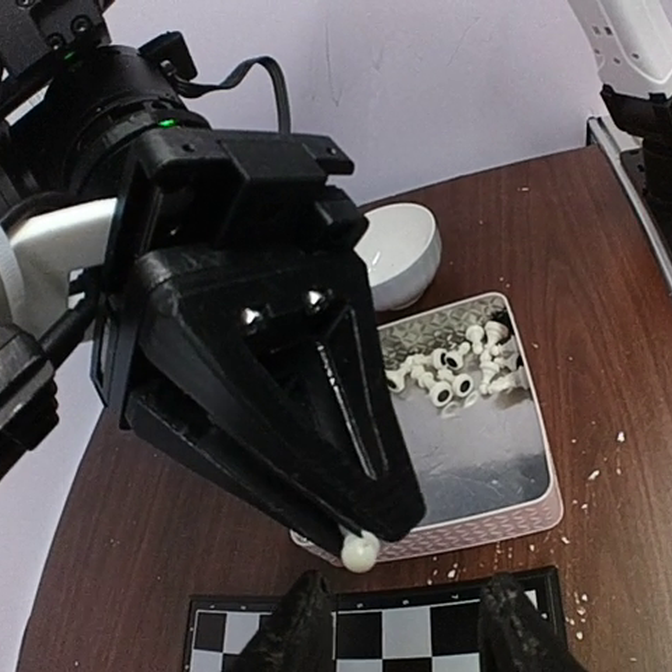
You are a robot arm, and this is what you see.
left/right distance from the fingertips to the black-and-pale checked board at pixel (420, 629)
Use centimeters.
right: 1.0 cm
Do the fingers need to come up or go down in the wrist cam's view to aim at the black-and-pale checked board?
down
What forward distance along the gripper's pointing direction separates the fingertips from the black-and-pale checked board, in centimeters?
about 9.5 cm
